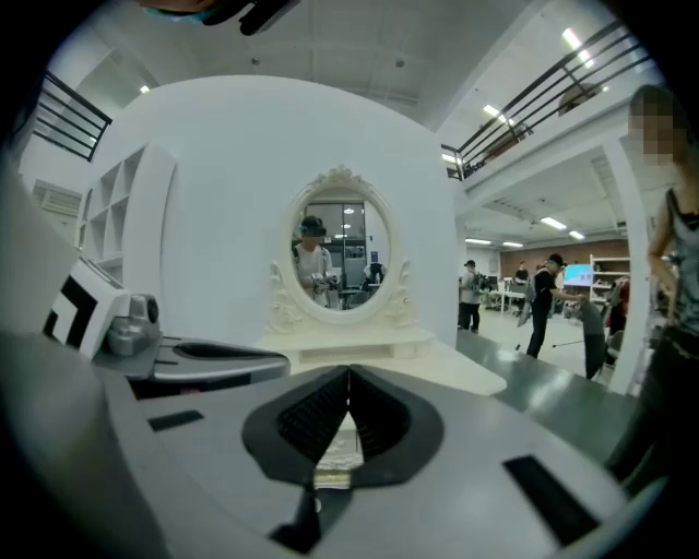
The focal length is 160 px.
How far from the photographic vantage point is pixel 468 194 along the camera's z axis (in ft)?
8.103

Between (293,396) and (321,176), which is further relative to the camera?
(321,176)

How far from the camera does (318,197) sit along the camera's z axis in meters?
0.687

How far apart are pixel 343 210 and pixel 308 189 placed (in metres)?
0.181

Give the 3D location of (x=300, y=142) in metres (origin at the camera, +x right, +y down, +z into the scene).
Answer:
(-0.247, -0.675, 0.648)

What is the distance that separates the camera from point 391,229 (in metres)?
0.711

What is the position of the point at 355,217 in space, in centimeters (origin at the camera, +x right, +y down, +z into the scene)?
(1.9, -28.8, 73.0)

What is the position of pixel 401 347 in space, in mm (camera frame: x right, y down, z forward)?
(195, 264, 604)

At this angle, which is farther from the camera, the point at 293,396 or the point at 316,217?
the point at 316,217

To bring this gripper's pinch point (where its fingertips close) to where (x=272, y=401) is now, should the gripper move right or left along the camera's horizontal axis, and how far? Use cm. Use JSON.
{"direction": "left", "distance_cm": 2.5}

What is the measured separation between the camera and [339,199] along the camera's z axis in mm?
706

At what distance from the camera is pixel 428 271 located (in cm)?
74.1

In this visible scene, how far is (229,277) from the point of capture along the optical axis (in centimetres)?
64.3

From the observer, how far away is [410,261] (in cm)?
72.4

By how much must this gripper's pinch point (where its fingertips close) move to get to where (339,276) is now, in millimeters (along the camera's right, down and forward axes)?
(-48, -69, 620)

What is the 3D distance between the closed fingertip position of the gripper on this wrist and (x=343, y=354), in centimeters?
59.0

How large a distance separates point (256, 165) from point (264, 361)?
2.936 ft

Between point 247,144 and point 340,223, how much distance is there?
66.1 cm

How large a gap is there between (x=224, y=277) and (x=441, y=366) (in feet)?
3.197

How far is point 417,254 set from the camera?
2.399ft

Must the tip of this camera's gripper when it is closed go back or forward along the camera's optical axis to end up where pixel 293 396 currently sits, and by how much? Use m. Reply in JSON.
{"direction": "back", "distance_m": 0.046}

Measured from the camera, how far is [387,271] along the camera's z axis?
0.725 m

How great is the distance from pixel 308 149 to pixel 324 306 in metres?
0.751

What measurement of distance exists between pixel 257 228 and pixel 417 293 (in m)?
0.779
